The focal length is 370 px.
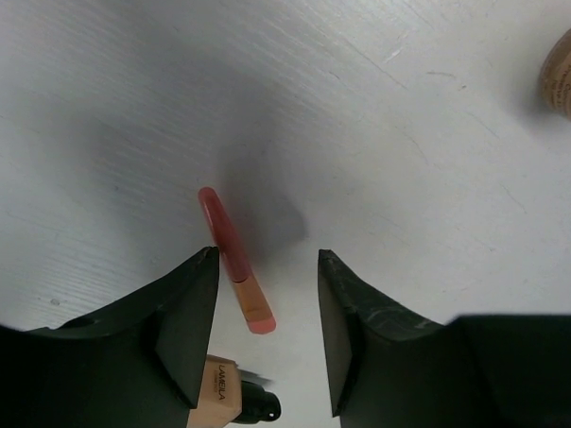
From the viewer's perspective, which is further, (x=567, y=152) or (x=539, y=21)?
(x=567, y=152)

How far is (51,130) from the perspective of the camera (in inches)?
4.84

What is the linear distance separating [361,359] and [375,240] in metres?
0.111

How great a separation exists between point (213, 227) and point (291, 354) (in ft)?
0.379

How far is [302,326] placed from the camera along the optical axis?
0.211 m

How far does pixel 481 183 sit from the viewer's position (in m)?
0.160

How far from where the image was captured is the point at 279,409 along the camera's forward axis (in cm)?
23.1

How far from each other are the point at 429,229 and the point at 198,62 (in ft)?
0.406

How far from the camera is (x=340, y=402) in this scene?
0.092 meters

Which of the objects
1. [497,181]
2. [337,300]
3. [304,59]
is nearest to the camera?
[337,300]

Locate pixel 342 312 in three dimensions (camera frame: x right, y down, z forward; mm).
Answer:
(13, 23, 86)

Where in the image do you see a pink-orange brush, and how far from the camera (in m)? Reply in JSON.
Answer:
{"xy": [233, 258], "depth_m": 0.164}

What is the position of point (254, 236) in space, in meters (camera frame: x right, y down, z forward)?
(-0.013, 0.010, 0.163)

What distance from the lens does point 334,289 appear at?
10.0 centimetres

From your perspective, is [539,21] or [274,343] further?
[274,343]

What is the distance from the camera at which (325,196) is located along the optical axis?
0.154 m

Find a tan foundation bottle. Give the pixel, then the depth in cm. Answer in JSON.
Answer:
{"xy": [222, 403], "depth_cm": 20.2}

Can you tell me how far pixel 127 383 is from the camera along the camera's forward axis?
6.5cm

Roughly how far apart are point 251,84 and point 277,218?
2.30 inches
